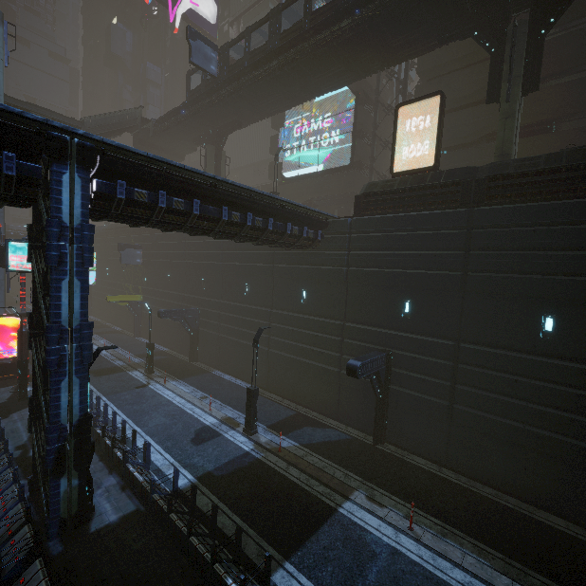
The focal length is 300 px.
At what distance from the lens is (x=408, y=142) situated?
37407 mm

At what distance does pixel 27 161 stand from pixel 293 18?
78.0 ft

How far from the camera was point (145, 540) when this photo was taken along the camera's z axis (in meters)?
9.44

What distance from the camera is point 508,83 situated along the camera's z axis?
14540 millimetres

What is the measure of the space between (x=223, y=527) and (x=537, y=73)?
2374 cm

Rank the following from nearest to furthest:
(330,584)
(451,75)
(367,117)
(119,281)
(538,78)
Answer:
(330,584) → (538,78) → (451,75) → (367,117) → (119,281)

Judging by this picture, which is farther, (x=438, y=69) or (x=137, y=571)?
(x=438, y=69)

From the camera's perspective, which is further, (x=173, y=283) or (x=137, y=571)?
(x=173, y=283)

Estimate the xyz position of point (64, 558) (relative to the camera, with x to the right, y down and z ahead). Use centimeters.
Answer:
(-660, 767, 870)

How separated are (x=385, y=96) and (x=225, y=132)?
63.1ft

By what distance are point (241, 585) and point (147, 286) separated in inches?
1302

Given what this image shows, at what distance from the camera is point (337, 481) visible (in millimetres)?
12680

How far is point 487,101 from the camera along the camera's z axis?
16.1 m

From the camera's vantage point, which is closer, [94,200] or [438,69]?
[94,200]

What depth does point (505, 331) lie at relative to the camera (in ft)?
41.5

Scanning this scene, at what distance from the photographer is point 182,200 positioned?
11378 millimetres

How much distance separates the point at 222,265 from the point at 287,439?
48.2 ft

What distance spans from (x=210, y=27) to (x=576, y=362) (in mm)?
63910

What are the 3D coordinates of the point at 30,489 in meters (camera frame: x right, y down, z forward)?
(-9.35, 7.02, 10.75)

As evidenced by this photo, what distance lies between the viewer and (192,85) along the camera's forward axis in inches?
2187

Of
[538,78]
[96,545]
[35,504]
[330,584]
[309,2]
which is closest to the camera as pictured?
[330,584]

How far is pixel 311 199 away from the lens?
1343 inches

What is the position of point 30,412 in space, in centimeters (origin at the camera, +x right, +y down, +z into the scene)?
(-916, 420, 1056)
